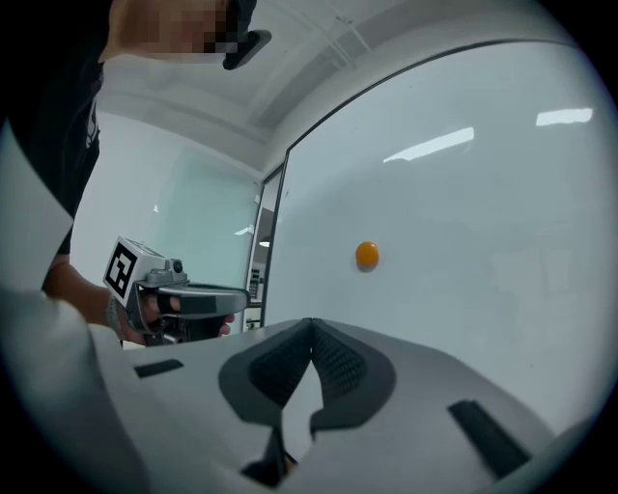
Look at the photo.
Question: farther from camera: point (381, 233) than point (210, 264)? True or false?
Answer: false

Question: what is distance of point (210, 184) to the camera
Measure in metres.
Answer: 1.143

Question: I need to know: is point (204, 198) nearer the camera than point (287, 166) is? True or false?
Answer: false

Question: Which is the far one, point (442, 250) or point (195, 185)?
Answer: point (195, 185)

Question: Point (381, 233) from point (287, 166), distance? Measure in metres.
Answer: 0.380

